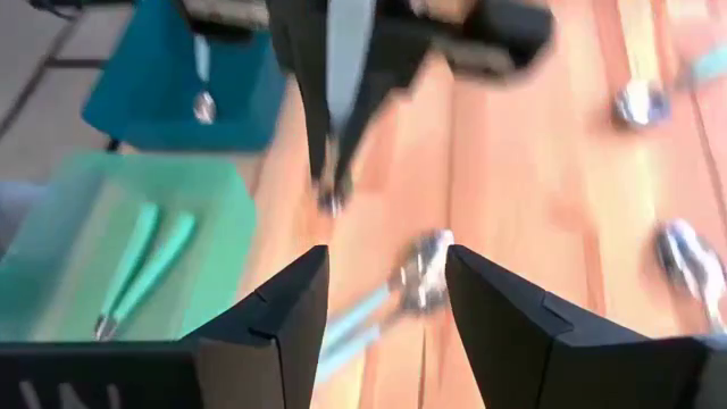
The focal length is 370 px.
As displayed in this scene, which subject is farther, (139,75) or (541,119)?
(139,75)

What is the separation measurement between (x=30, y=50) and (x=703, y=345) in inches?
109.30

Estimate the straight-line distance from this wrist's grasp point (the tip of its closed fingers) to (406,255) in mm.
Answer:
212

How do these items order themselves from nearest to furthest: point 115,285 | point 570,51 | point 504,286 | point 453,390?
point 504,286 → point 453,390 → point 115,285 → point 570,51

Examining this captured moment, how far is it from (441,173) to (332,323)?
6.51 inches

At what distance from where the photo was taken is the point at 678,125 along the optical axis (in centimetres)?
32.6

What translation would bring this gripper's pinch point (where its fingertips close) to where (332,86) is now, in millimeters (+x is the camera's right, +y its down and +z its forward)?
(-24, -71, 59)

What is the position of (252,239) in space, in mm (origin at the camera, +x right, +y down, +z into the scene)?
(-104, 34, 349)

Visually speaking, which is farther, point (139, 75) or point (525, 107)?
point (139, 75)

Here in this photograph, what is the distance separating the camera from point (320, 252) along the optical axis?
97 mm

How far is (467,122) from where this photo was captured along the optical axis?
36.5 cm

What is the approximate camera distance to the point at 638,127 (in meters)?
0.332

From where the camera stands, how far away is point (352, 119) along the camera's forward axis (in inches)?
6.74

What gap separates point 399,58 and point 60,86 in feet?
7.455

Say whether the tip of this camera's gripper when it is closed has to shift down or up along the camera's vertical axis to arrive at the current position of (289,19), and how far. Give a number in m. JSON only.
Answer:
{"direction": "up", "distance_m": 0.100}

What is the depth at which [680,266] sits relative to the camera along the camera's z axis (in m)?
0.276

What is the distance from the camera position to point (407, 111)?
383 millimetres

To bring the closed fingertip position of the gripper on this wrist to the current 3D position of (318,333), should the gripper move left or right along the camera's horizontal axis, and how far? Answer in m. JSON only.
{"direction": "left", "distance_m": 0.021}

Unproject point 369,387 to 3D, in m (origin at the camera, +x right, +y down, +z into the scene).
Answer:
(0.005, 0.140, 0.279)

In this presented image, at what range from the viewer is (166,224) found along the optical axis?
0.367 meters

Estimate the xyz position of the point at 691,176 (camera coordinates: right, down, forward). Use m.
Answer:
(0.274, -0.022, 0.306)

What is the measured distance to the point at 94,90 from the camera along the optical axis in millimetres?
370

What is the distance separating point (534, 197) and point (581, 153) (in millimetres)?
62

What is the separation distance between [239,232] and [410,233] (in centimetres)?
15.0

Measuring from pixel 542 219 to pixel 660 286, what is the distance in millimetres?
94

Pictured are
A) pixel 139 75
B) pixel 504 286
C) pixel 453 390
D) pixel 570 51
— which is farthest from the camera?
pixel 139 75

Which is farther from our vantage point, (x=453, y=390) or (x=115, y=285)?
(x=115, y=285)
